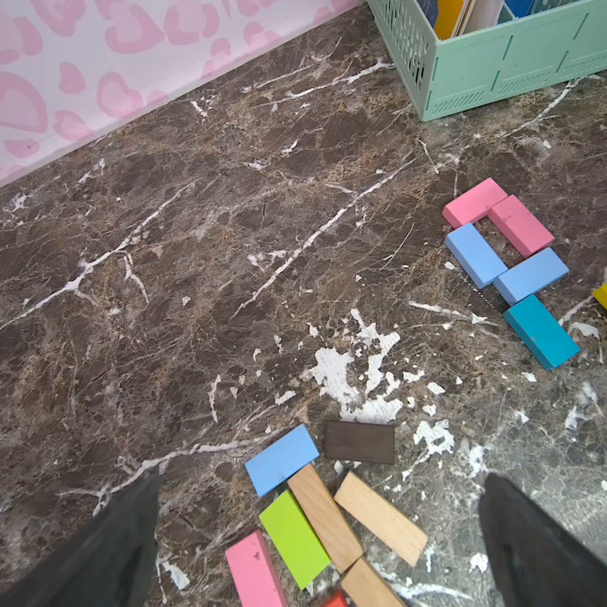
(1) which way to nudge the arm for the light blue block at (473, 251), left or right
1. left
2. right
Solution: 2. right
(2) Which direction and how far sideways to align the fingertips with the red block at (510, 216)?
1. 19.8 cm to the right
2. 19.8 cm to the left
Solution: 1. 19.8 cm to the right
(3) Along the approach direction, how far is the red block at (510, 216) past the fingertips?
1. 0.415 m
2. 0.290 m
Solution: 2. 0.290 m
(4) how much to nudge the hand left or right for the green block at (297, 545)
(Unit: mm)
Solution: 17 mm to the left.
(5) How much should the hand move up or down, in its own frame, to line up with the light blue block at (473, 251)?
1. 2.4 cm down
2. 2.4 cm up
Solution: 1. 2.4 cm down
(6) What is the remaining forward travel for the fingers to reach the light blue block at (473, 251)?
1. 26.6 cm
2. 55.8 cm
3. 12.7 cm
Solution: 1. 26.6 cm
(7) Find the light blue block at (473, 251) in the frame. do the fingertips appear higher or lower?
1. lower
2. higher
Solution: 1. lower
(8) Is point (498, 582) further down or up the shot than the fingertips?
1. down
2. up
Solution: 1. down
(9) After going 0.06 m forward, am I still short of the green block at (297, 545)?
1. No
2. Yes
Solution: 2. Yes
